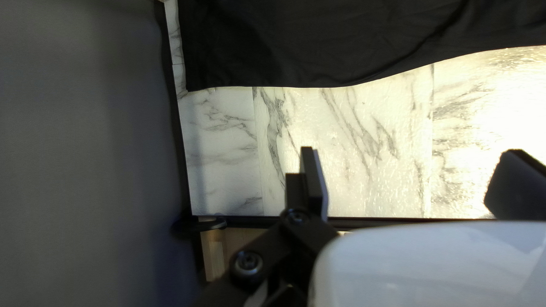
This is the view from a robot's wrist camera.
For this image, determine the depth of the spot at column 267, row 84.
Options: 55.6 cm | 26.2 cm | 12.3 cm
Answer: 55.6 cm
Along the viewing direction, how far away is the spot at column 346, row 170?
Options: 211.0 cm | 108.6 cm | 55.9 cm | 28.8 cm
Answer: 55.9 cm
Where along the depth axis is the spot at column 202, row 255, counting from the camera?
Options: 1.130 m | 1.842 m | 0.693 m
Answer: 0.693 m
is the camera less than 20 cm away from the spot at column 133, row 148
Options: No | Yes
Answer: No
